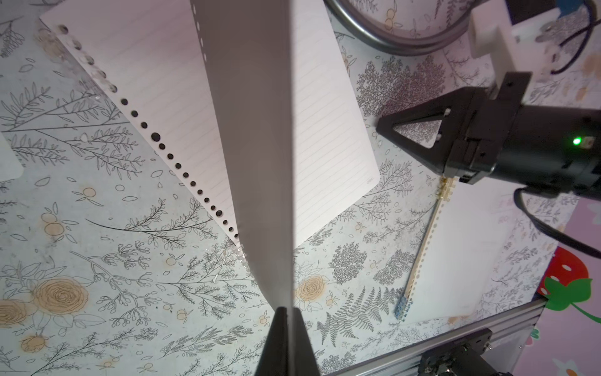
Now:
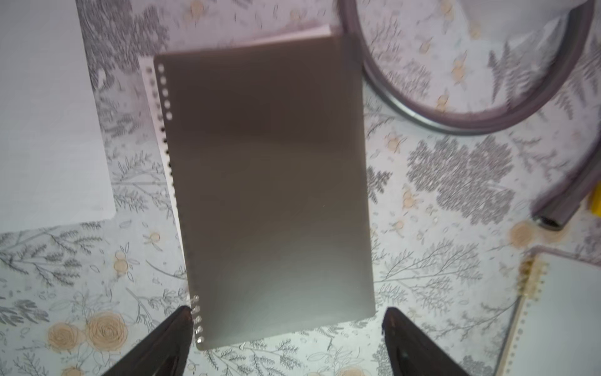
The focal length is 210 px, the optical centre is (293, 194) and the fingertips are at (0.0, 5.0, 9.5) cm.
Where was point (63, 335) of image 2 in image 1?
[6, 311]
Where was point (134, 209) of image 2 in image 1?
[48, 162]
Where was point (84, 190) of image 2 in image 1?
out of view
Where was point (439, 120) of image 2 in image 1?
[386, 38]
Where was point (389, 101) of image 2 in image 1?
[339, 14]
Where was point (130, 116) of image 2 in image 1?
out of view
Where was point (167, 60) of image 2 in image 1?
out of view
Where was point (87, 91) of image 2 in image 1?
out of view
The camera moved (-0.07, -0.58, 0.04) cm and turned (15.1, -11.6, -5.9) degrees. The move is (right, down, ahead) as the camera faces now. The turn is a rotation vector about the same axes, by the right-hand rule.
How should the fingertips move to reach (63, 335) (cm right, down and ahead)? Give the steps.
Same point in image 1: (6, 311)
Lens distortion: small
Without the rotation = (6, 311) rotated by (-15.1, 11.6, 5.9) degrees = (60, 328)
Disparity in y = 328 - 335 = -7 px, too small to triangulate
Depth: about 20.7 cm
Right of the camera: about -22.7 cm
Down from the camera: about 13.0 cm
From the fingertips = (right, down, depth) - fingertips = (-22.7, 13.0, 20.7) - (0.0, 5.0, 9.5) = (-22.7, 8.0, 11.2) cm
Is that point where the fingertips would close? no
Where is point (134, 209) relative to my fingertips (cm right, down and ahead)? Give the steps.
Same point in image 1: (48, 162)
Lens distortion: small
Without the rotation = (48, 162) rotated by (-15.1, 11.6, 5.9) degrees = (134, 200)
Disparity in y = 200 - 209 = -9 px, too small to triangulate
Depth: about 20.2 cm
Right of the camera: about -15.3 cm
Down from the camera: about 1.2 cm
From the fingertips = (right, down, depth) - fingertips = (-15.3, 1.2, 20.2) - (0.0, 5.0, 9.5) = (-15.3, -3.8, 10.7) cm
Is that point where the fingertips would close? no
